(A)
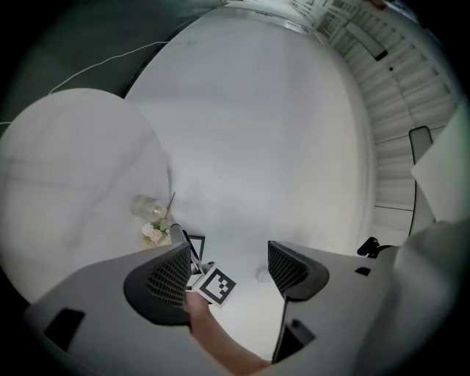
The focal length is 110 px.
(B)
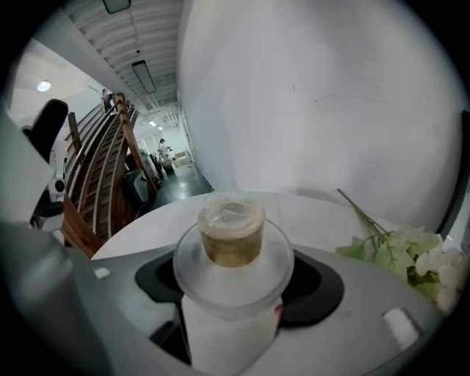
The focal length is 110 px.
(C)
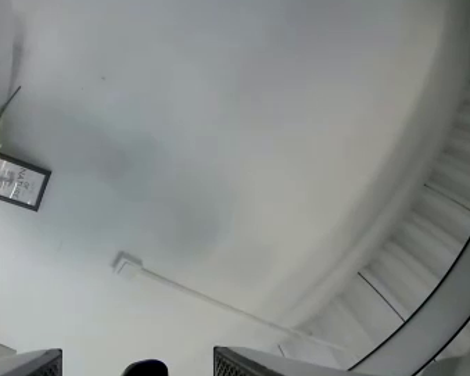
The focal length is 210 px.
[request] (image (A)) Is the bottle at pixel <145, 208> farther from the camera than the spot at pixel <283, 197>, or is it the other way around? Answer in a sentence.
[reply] Between the bottle at pixel <145, 208> and the spot at pixel <283, 197>, the object deeper in the scene is the spot at pixel <283, 197>.
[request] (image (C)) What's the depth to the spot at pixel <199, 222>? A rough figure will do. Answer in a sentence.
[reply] The estimated depth of the spot at pixel <199, 222> from the camera is 111 cm.
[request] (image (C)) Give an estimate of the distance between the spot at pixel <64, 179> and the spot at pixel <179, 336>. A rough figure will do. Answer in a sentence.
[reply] A straight line from the spot at pixel <64, 179> to the spot at pixel <179, 336> would be 131 cm long.
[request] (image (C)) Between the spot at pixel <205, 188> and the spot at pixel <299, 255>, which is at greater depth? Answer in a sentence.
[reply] Measured from the camera, the farther of the spot at pixel <205, 188> and the spot at pixel <299, 255> is the spot at pixel <299, 255>.
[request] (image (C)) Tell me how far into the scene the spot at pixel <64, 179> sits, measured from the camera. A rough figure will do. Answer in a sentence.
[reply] The spot at pixel <64, 179> appears at a camera distance of 61 cm.
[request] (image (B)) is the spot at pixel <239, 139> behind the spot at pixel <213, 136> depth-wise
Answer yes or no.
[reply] no
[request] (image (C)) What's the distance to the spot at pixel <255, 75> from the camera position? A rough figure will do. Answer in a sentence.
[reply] The z-distance from the camera to the spot at pixel <255, 75> is 107 cm.
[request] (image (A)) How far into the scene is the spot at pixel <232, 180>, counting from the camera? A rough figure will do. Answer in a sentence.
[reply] The spot at pixel <232, 180> lies at roughly 56 cm from the camera.
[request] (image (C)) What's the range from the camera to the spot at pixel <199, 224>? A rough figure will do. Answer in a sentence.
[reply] The distance from the camera to the spot at pixel <199, 224> is 111 cm.
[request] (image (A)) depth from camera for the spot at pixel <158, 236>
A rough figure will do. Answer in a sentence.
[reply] The camera is separated from the spot at pixel <158, 236> by 31 cm.
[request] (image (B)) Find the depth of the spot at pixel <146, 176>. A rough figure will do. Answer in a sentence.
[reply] From where the picture was taken, the spot at pixel <146, 176> is about 217 cm away.
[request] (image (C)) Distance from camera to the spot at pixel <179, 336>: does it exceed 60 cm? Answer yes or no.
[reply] yes
